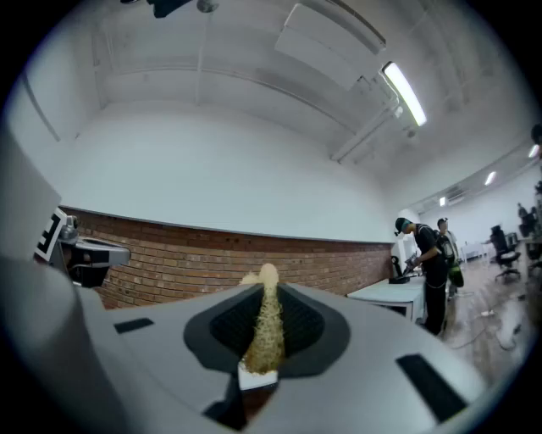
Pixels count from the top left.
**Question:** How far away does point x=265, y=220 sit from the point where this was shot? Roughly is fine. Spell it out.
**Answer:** Four feet

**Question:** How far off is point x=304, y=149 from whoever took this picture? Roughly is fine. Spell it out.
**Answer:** Six feet

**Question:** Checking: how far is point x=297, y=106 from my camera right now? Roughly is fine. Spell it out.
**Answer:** Five feet

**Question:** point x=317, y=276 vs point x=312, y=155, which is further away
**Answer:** Point x=312, y=155

